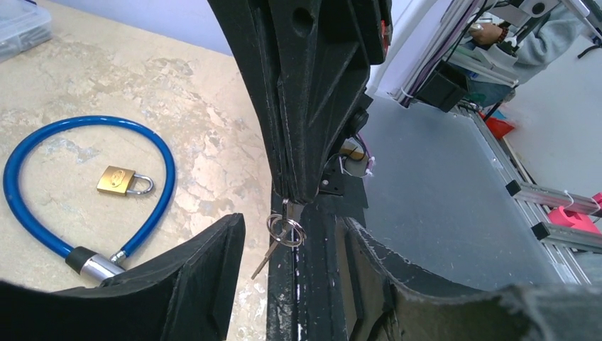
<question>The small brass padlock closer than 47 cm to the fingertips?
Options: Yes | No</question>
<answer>Yes</answer>
